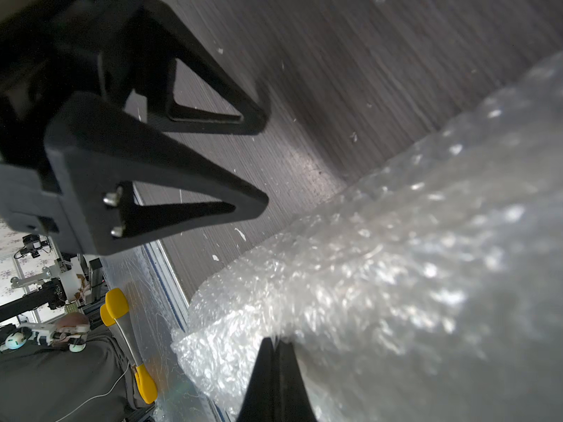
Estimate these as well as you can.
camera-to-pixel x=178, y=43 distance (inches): 5
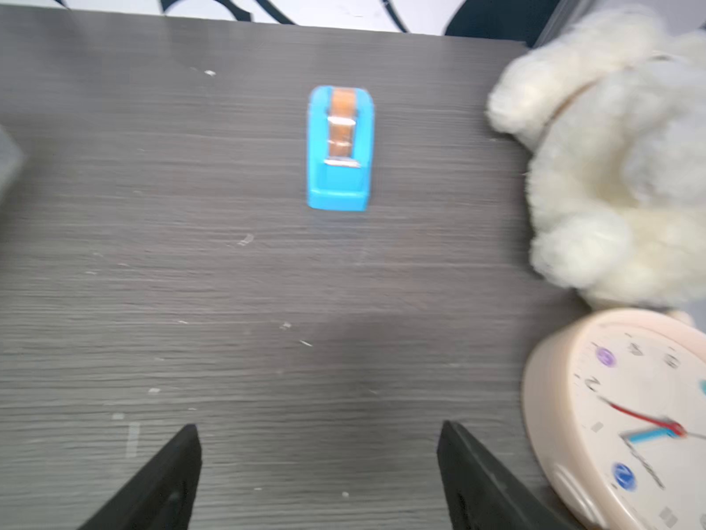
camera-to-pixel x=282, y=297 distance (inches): 8
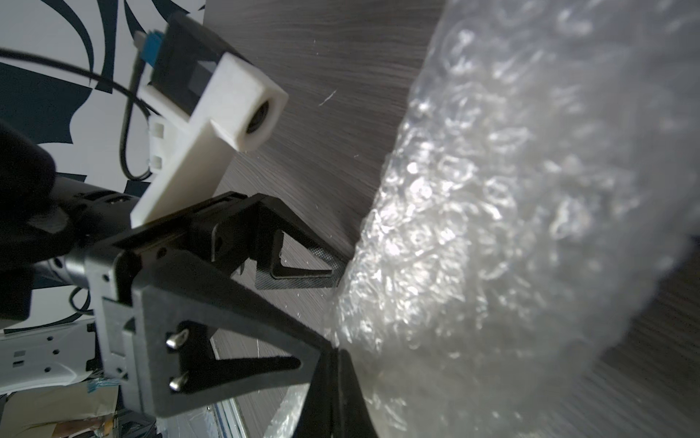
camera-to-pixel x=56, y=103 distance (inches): 18
